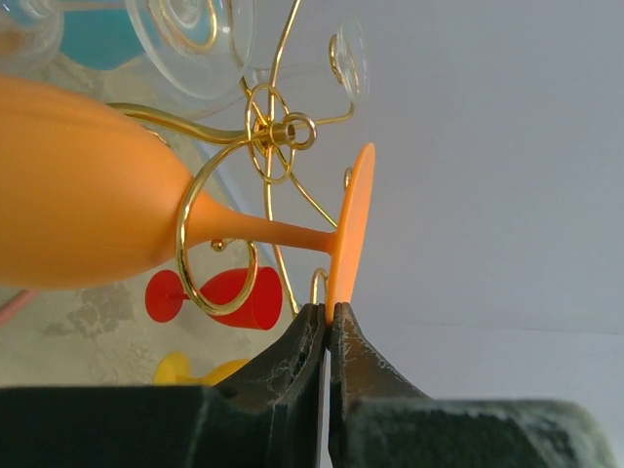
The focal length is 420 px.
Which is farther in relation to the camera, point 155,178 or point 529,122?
point 529,122

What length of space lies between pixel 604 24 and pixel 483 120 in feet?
0.542

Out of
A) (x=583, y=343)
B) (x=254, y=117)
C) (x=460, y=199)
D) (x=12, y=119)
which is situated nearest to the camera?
(x=12, y=119)

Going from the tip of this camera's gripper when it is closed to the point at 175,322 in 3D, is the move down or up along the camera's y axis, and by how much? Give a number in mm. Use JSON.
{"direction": "down", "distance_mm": 104}

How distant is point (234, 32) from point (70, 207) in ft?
0.296

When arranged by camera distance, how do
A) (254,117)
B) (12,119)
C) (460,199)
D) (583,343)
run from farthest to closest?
1. (583,343)
2. (460,199)
3. (254,117)
4. (12,119)

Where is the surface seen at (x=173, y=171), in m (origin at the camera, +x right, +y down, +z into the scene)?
(-0.049, -0.023, 0.156)

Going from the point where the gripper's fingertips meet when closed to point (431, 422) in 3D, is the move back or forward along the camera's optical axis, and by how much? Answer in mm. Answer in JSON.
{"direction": "back", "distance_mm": 117}

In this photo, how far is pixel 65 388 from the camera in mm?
34

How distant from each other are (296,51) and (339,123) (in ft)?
0.384

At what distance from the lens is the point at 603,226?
633 mm

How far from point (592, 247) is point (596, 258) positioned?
33 mm

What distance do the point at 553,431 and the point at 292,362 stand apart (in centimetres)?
6.4

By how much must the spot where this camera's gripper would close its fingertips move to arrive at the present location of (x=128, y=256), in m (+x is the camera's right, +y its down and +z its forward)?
(-0.071, -0.018, 0.005)

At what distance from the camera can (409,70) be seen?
0.515 m

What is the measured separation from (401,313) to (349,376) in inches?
37.07

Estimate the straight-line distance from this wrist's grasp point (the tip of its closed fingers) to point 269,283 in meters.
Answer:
0.435

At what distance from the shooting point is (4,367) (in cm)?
42.3

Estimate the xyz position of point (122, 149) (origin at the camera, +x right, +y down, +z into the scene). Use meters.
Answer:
(-0.063, -0.028, 0.147)

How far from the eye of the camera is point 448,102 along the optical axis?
535mm

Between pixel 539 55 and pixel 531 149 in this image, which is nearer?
pixel 539 55

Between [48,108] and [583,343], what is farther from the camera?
[583,343]

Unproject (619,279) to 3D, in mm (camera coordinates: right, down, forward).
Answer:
(566, 84, 714)

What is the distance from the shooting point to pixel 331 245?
152mm

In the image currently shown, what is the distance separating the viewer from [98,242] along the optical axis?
14.8 centimetres

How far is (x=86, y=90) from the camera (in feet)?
1.664

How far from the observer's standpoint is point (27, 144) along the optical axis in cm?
13.9
